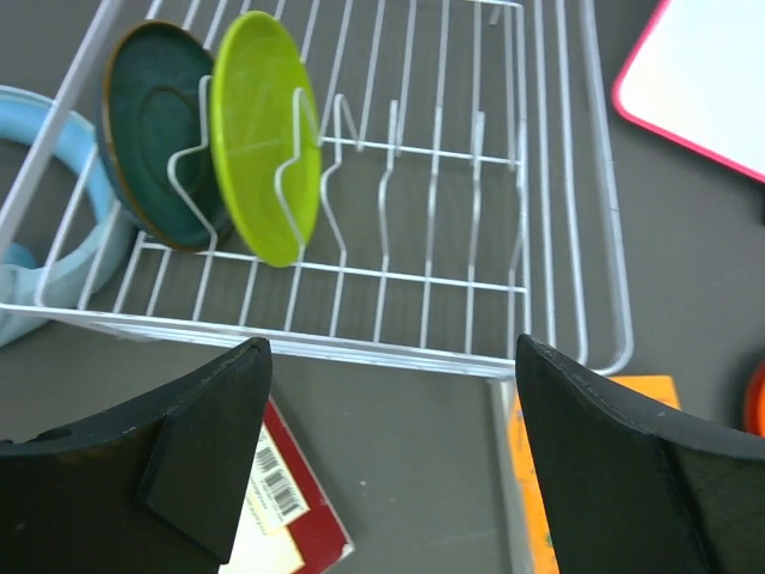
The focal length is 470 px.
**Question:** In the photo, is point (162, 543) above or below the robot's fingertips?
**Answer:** below

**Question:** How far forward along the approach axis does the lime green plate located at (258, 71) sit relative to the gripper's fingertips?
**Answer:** 7.1in

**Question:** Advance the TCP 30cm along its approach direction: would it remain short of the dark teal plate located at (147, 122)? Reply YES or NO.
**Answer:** NO

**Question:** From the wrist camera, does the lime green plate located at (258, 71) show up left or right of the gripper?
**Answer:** left

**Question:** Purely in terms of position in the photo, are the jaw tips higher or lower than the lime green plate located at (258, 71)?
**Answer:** lower

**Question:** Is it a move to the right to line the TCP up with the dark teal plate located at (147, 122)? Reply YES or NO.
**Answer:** NO

